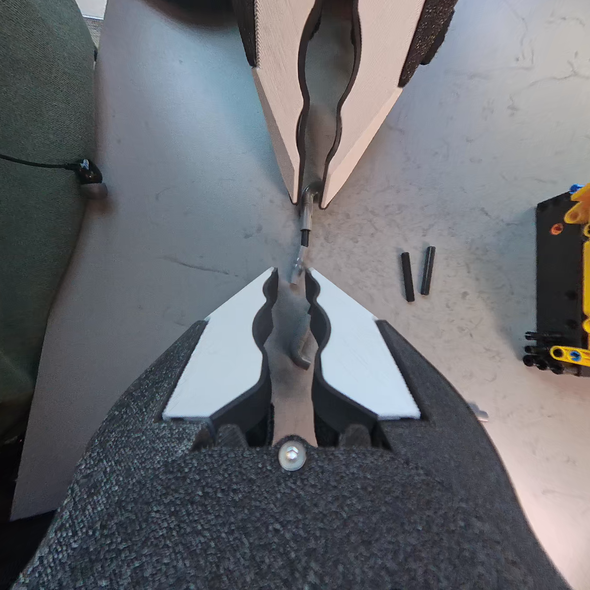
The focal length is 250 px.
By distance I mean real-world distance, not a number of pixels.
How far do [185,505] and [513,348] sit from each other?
196 mm

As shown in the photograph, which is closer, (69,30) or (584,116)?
(69,30)

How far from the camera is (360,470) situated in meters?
0.05

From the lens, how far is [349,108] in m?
0.11

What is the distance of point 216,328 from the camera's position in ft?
0.30

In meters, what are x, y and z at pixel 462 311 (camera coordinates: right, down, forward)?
(0.107, 0.010, 0.159)

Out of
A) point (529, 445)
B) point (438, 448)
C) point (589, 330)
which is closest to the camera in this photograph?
point (438, 448)

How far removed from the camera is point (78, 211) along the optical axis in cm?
15.4

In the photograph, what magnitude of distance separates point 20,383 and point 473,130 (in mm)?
324

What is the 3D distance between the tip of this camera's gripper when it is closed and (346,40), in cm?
15.9

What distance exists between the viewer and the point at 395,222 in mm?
161

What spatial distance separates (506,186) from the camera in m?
0.16

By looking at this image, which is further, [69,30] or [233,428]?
[69,30]

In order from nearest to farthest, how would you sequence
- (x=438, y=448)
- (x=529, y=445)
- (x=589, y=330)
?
(x=438, y=448), (x=589, y=330), (x=529, y=445)

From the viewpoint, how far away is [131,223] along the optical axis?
158mm

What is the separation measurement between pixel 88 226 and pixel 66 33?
106 mm

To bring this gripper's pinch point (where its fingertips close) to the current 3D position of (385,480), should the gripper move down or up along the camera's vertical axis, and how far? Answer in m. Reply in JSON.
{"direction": "down", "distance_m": 0.050}

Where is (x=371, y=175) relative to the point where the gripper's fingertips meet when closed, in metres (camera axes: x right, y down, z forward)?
(0.050, -0.063, 0.009)

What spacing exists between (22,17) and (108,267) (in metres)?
0.12

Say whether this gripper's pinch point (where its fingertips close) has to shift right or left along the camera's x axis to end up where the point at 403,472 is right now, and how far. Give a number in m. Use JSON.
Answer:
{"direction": "right", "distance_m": 0.021}

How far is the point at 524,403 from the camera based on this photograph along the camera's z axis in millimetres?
157

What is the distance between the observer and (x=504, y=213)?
16.2 centimetres

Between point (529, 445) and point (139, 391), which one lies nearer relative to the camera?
point (139, 391)

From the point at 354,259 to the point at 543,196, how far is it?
0.13m

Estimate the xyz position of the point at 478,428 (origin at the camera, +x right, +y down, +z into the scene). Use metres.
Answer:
(0.045, 0.033, 0.060)

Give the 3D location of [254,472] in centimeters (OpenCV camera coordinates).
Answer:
(-0.8, 3.5, 4.9)

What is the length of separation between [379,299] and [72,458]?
21.4 centimetres
